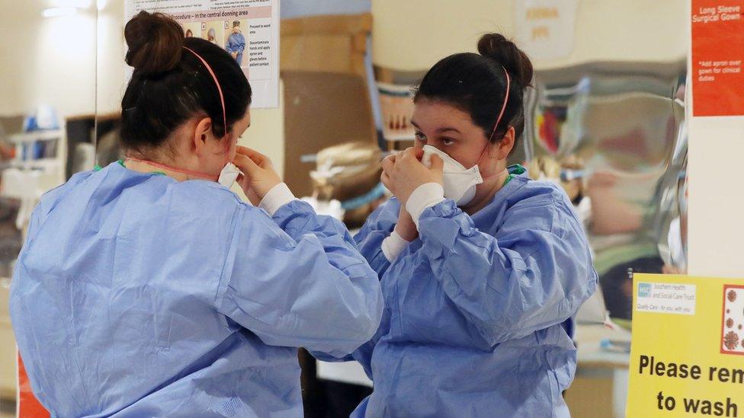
### Farther one, the woman adjusting face mask near (184, 258) or the point at (558, 148)?
The point at (558, 148).

### Farther one, the point at (513, 321) or the point at (732, 284)?
The point at (732, 284).

### Determine the distance from the point at (513, 321) to the woman adjusting face mask near (184, 258). Round it.
0.6 m.

### Now find how far the point at (732, 284) is from the point at (558, 148). Round it.
0.5 m.

### Range to the point at (400, 274)? Round it.
2.6 m.

